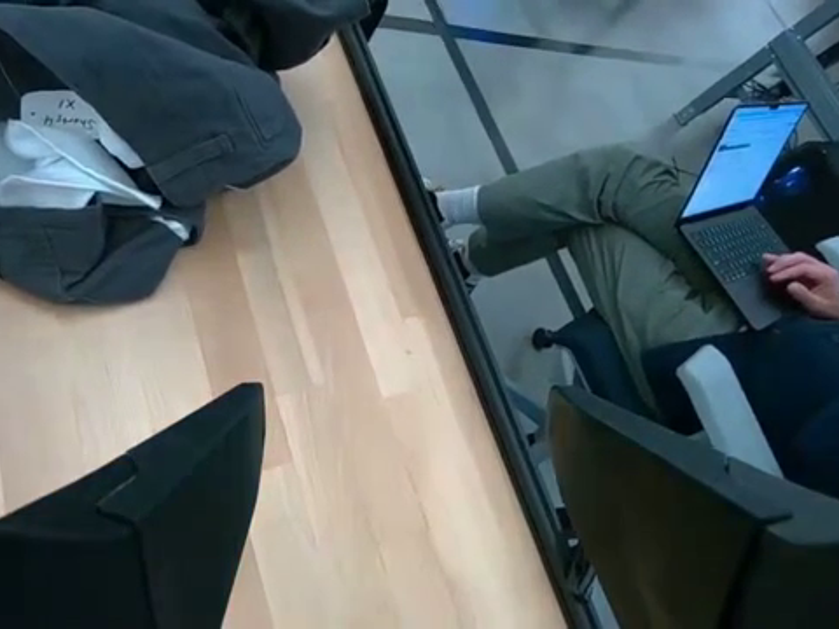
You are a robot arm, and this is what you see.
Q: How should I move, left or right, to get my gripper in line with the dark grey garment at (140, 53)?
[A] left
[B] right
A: A
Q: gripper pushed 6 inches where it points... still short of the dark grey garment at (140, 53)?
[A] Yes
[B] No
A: A
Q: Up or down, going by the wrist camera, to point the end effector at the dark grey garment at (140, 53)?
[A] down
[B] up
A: B
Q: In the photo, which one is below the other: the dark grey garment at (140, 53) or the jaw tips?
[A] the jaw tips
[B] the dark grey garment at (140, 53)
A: A
